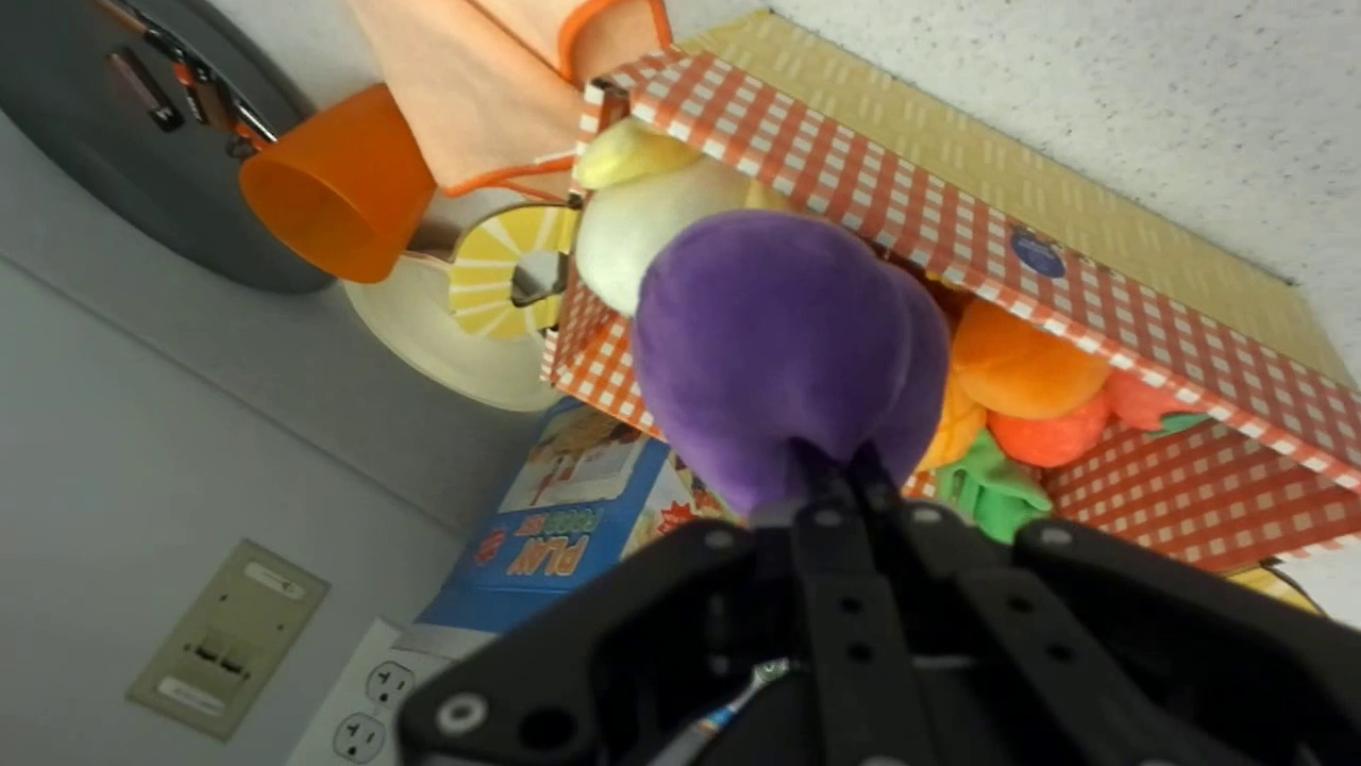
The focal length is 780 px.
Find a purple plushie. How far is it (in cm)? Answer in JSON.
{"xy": [783, 331], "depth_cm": 15.2}
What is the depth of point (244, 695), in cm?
53.3
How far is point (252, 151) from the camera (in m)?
0.453
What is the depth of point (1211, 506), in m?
0.286
